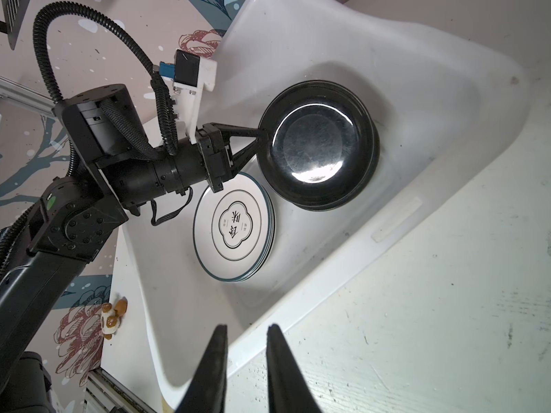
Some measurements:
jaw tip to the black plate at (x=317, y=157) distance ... 26.2 centimetres
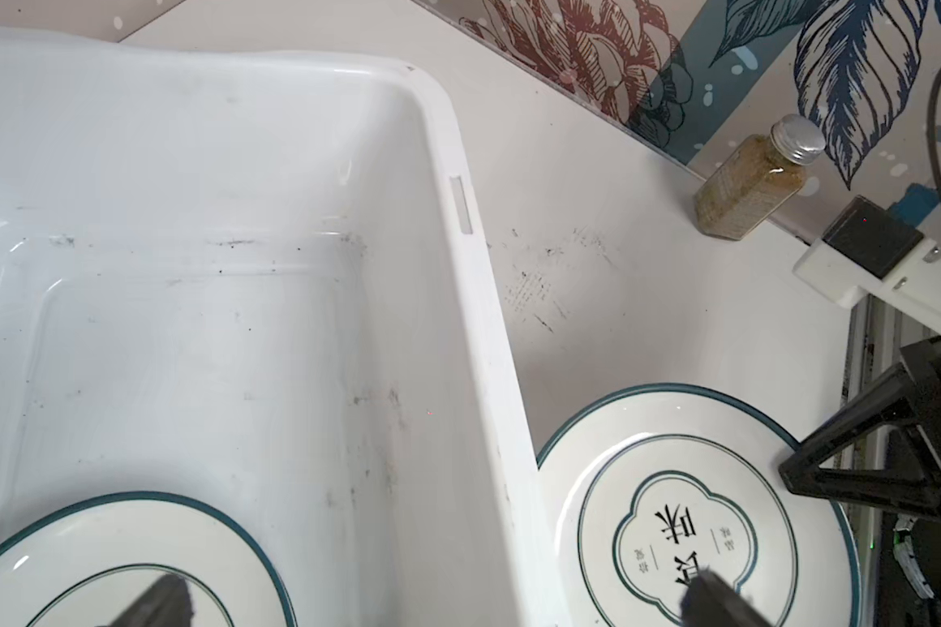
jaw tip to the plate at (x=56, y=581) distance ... 28.8 centimetres
